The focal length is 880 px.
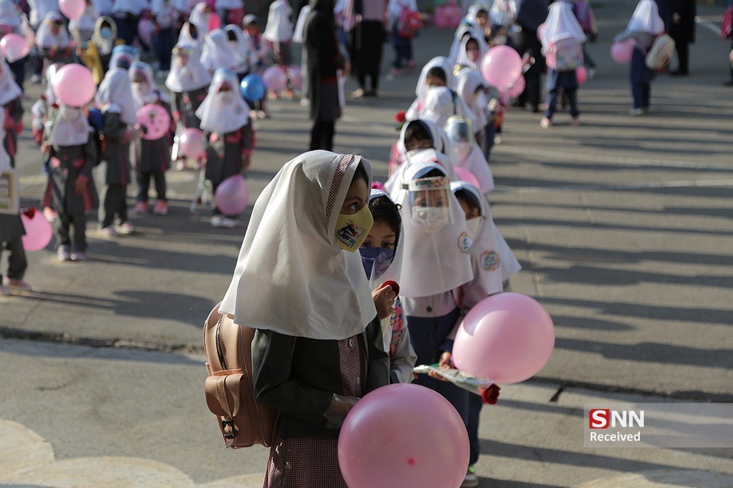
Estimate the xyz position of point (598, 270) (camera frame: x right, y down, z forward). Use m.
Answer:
(2.12, 0.25, 8.00)

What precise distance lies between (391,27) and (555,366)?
45.8 feet

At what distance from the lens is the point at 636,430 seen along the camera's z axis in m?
5.25

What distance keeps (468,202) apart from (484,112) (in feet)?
16.4

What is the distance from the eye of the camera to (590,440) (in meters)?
5.14

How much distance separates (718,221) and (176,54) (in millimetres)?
6893

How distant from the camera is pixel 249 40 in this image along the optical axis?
1535cm

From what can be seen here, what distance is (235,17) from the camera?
773 inches

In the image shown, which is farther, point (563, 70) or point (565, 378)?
point (563, 70)

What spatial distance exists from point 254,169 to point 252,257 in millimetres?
9364

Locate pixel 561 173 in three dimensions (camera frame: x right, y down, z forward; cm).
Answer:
(254, -91, 1138)

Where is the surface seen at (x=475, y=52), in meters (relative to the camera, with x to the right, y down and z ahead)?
(1.43, -2.51, 11.48)

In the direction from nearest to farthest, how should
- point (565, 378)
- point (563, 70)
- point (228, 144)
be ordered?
1. point (565, 378)
2. point (228, 144)
3. point (563, 70)

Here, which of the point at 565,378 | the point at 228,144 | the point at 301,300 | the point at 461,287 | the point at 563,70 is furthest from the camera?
the point at 563,70

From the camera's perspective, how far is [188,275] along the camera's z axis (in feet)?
26.7

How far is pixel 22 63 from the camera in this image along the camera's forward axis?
15992 millimetres

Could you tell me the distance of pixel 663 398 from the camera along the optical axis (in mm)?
5633

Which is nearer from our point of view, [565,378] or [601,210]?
[565,378]

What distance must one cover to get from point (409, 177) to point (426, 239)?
329 mm

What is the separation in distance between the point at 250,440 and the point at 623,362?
12.7 ft

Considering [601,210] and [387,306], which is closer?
[387,306]

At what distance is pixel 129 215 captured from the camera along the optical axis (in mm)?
10102

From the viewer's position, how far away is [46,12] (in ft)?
58.9
